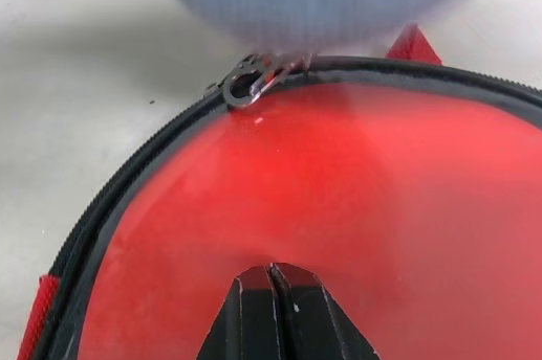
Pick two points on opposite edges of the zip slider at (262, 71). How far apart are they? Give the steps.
True size ≈ 2.5 cm
Edge pixels: (223, 96), (290, 55)
Size in pixels = sqrt((290 - 223)^2 + (96 - 55)^2) = 79 px
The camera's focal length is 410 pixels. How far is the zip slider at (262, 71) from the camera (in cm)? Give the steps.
Distance = focal length * true size / size in pixels = 410 * 2.5 / 79 = 13.0 cm
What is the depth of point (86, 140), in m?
0.147
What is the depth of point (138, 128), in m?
0.147
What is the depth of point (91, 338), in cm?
9.7
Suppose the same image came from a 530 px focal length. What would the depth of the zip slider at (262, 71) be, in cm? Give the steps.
Distance = focal length * true size / size in pixels = 530 * 2.5 / 79 = 16.8 cm
